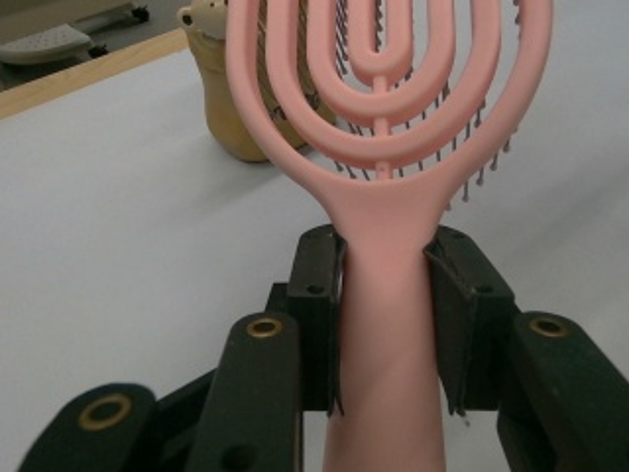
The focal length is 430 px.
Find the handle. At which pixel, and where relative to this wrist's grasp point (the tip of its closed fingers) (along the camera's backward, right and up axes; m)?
(384, 325), offset (0.034, -0.003, -0.009)

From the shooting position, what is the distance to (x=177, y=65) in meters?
0.362

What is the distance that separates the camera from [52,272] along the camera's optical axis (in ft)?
0.762

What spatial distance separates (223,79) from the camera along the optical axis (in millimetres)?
230

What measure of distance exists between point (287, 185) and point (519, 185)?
0.429 ft

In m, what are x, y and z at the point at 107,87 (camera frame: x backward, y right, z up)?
(-0.353, -0.167, 0.120)

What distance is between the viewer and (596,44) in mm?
309

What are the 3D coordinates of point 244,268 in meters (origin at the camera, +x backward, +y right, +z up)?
(-0.218, -0.035, -0.016)

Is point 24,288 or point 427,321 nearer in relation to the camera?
point 427,321

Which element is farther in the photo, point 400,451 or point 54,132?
point 54,132

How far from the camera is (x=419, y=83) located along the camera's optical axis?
0.080 meters

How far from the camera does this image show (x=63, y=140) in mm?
311

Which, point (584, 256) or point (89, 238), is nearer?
point (584, 256)

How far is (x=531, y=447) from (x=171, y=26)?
6.964 feet

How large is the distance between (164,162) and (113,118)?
0.075 meters

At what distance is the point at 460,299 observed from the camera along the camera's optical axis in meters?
0.069

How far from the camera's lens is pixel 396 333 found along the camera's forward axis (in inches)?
3.07

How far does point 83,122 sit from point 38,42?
5.488 feet
